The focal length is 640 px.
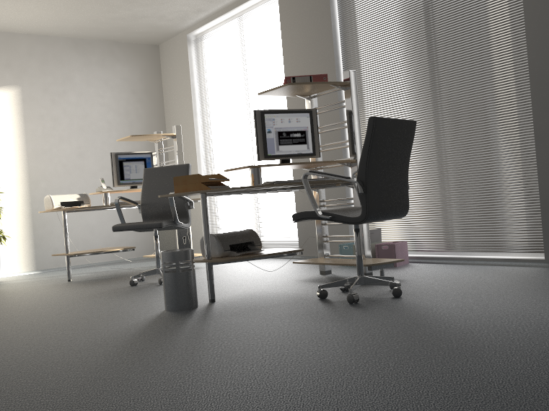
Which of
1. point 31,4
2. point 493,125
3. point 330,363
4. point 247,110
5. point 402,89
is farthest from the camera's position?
point 247,110

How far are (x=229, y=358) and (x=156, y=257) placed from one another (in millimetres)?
3227

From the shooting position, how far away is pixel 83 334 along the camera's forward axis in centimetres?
339

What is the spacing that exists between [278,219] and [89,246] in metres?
2.74

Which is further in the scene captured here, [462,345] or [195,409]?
[462,345]

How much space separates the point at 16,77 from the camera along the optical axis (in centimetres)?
788

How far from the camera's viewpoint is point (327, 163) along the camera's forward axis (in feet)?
15.5

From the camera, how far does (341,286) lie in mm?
4167

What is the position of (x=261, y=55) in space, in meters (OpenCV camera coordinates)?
(-0.15, -1.71, 7.27)

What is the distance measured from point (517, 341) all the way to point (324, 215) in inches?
59.5

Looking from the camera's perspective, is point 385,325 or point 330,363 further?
point 385,325

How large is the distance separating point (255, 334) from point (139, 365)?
639mm

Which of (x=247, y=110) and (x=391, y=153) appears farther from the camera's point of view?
(x=247, y=110)

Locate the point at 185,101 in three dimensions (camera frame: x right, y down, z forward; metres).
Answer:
(-1.20, -1.40, 8.58)

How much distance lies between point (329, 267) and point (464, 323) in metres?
2.36

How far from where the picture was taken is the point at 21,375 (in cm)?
259

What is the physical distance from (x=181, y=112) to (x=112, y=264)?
223cm

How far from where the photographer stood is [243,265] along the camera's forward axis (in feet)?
21.6

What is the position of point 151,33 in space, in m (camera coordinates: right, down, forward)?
(-1.62, -2.28, 8.45)

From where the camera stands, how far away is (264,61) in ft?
23.8

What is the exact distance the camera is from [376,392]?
1.98 m

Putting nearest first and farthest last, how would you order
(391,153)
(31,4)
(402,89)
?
(391,153) < (402,89) < (31,4)

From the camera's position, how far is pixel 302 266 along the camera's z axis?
601cm
